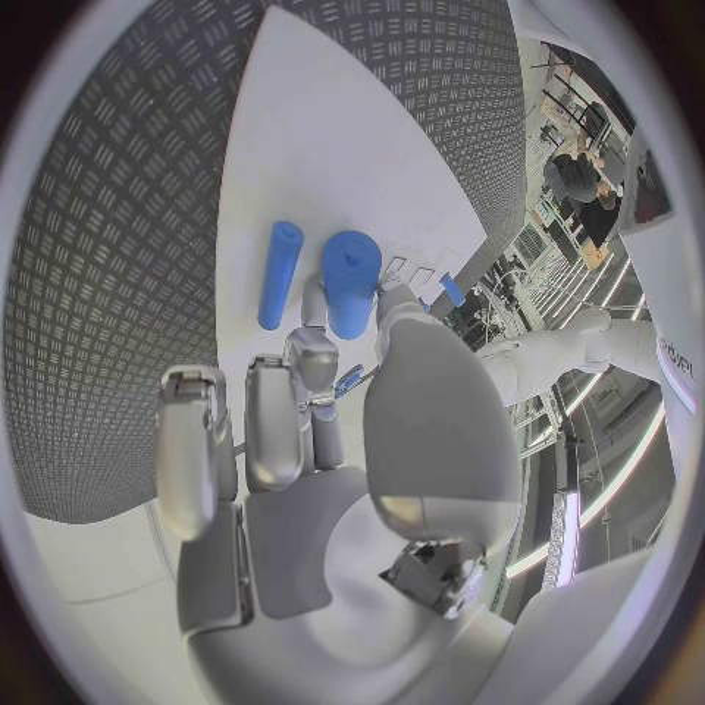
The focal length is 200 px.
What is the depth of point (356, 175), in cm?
8.5
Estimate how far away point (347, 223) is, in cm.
10.7
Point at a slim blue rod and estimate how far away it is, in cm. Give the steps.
Position in the image: (281, 272)
Edges: (270, 330), (289, 222)
Apparent span = sqrt((289 - 270)^2 + (330 - 222)^2) = 110 px
True span ≈ 4.8 cm
Distance from the camera = focal length * true span / apparent span = 200 * 4.8 / 110 = 8.7 cm
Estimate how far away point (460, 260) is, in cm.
27.4
